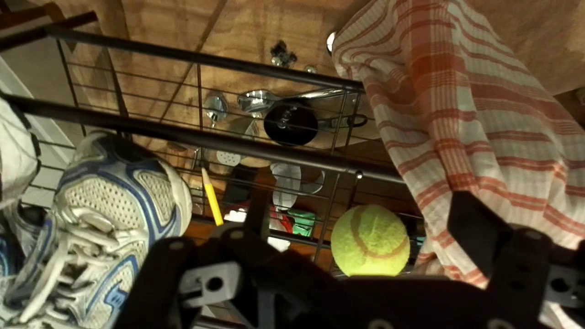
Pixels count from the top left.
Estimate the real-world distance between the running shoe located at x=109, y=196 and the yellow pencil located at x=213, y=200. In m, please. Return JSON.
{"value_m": 0.088}
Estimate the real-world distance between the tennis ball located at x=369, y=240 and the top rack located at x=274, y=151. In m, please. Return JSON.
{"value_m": 0.101}
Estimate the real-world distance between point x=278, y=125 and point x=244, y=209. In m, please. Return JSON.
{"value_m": 0.190}
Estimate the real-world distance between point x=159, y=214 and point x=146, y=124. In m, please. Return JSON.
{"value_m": 0.076}
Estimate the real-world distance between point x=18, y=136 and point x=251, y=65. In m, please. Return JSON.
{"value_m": 0.242}
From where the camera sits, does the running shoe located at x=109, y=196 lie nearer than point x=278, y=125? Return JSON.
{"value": true}
